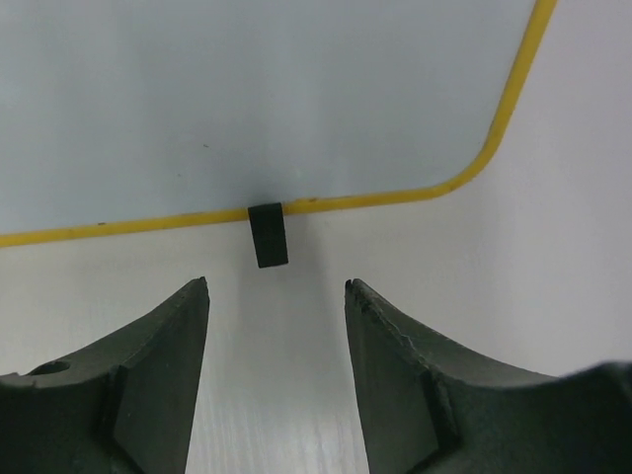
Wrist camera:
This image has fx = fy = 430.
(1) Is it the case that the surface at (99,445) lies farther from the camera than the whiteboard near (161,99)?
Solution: No.
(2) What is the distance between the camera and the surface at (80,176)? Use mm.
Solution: ~140 mm.
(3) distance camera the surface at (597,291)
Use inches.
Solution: ~8.6 in.
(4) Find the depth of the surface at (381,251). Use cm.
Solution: ~20.5 cm.
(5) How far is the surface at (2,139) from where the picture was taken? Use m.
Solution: ~0.126 m.
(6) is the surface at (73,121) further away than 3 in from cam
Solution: Yes.
